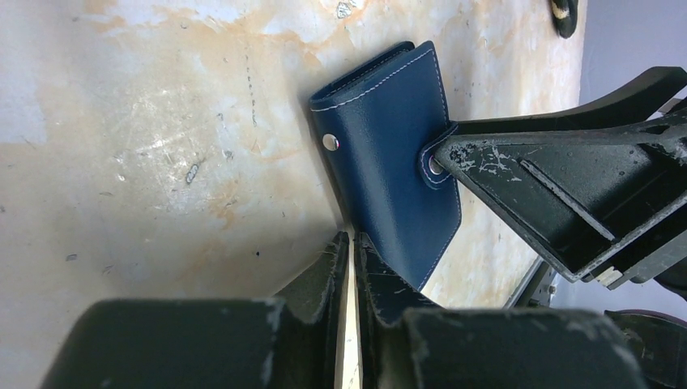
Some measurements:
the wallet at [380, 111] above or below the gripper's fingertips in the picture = above
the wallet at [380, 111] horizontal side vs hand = right
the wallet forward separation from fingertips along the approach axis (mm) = 31
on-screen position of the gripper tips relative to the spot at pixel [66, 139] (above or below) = below
